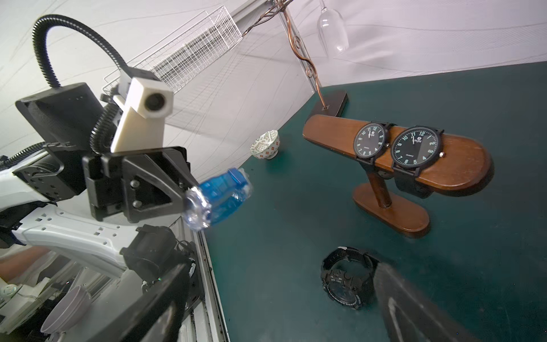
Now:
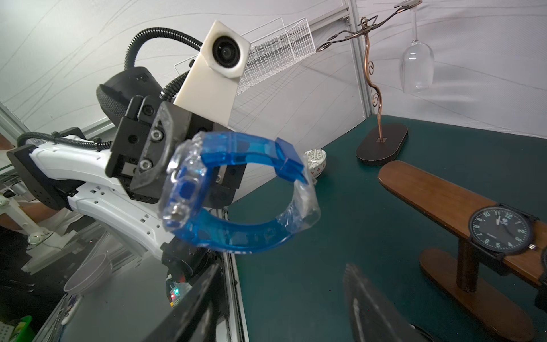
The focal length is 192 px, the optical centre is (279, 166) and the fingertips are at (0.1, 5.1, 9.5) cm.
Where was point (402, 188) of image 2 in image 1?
[317, 135]
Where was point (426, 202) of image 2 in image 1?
[331, 140]
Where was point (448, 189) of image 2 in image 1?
[344, 124]
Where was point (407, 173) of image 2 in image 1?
[320, 122]
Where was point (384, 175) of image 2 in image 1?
[306, 130]
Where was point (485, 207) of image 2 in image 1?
[363, 128]
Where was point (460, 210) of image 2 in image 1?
[351, 137]
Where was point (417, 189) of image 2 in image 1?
[326, 133]
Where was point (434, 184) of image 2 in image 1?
[336, 124]
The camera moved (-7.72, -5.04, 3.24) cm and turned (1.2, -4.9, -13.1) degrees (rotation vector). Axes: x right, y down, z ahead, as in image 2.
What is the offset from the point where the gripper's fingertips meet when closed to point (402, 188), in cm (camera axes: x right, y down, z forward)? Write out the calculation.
Match in image 1: (317, 135)
Lens distortion: small
With the camera's turn undone = (317, 135) rotated by (-1.2, 4.9, 13.1) degrees = (340, 150)
Disparity in x = 340 - 402 = -62 px
Pixels from centre = 340 - 279 = 61 px
Depth = (focal length · move right - pixels from centre · move ahead) / disparity = (192 · (-7.72) - 61 · 3.24) / (-62) = (-1482.24 - 197.64) / (-62) = -1679.88 / (-62) = 27.1 cm
Right of the camera ≈ 17.3 cm
Down from the camera ≈ 2.9 cm
From the fingertips = (right, down, depth) - fingertips = (17.3, 2.9, 27.1) - (0.1, 5.1, 9.5) = (17.2, -2.2, 17.6) cm
Would closing now pinch that exact spot? no
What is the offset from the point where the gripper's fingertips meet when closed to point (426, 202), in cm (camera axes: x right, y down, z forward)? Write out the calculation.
Match in image 1: (331, 140)
Lens distortion: small
With the camera's turn undone = (331, 140) rotated by (-1.2, 4.9, 13.1) degrees = (353, 158)
Disparity in x = 353 - 426 = -73 px
Pixels from centre = 353 - 279 = 74 px
Depth = (focal length · move right - pixels from centre · move ahead) / disparity = (192 · (-7.72) - 74 · 3.24) / (-73) = (-1482.24 - 239.76) / (-73) = -1722 / (-73) = 23.6 cm
Right of the camera ≈ 18.0 cm
Down from the camera ≈ 4.1 cm
From the fingertips = (right, down, depth) - fingertips = (18.0, 4.1, 23.6) - (0.1, 5.1, 9.5) = (17.9, -1.0, 14.1) cm
Would closing now pinch that exact spot? no
